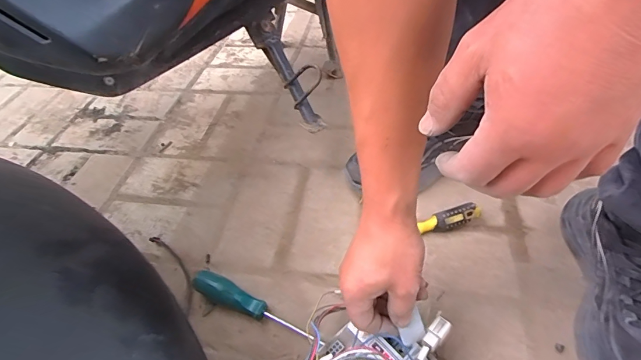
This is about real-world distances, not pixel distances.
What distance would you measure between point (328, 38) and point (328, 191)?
1.121ft

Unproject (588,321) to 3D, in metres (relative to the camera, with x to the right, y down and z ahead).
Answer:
(0.276, 0.146, 0.392)

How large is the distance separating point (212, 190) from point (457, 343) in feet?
1.284

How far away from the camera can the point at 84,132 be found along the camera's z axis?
27.97 inches

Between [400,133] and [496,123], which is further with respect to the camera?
[400,133]

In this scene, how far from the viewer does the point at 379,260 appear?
0.308 m

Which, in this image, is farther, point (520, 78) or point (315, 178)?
point (315, 178)

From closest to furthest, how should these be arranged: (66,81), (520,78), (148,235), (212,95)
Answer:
(520,78) < (66,81) < (148,235) < (212,95)

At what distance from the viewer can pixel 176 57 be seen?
19.84 inches

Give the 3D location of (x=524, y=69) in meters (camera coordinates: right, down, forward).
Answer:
(0.089, -0.049, 0.167)

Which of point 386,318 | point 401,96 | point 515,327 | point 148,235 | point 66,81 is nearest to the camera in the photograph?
point 401,96

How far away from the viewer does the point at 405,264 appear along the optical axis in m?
0.309

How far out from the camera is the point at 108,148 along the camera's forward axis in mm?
679

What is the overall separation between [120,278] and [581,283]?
484 millimetres

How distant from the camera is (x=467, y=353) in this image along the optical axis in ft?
1.297

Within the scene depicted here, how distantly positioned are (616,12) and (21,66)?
0.536 meters

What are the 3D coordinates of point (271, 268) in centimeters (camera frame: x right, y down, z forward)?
(-6.2, 11.2, 48.4)

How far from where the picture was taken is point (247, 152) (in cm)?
64.3

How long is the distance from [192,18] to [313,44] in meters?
0.458

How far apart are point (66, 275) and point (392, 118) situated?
0.849ft

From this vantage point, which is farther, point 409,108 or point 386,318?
point 386,318

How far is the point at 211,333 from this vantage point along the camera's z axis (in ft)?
1.414

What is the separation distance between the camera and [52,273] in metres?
0.266
